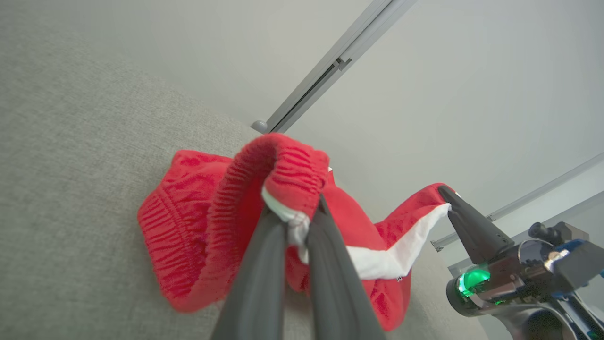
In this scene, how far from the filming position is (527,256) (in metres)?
0.189

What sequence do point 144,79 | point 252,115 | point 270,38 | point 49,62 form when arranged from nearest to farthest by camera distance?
1. point 49,62
2. point 144,79
3. point 270,38
4. point 252,115

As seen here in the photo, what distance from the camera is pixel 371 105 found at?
0.634 metres

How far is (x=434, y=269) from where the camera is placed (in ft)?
1.478

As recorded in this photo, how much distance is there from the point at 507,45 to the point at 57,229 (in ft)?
2.734

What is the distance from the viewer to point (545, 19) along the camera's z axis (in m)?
0.503

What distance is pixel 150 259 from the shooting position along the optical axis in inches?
4.94

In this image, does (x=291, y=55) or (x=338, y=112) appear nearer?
(x=291, y=55)

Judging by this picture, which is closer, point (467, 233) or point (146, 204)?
point (146, 204)

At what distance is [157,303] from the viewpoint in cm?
11.5

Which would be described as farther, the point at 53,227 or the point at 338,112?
the point at 338,112

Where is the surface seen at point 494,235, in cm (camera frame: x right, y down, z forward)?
(18.6, 7.0, 21.7)

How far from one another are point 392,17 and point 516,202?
1095 mm

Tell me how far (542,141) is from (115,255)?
1173mm

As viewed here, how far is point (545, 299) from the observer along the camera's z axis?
6.92 inches

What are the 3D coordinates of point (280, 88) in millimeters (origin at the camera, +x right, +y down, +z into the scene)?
(-52, -184, 569)

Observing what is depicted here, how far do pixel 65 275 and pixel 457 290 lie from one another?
302 millimetres

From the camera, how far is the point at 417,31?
51.7cm

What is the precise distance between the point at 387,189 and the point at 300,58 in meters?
0.582

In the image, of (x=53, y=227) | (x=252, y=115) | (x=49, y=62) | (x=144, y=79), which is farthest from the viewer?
(x=252, y=115)

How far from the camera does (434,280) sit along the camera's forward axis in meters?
0.413

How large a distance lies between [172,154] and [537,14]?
79.7 cm

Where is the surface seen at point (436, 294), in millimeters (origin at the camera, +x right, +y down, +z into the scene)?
(225, 219, 376)
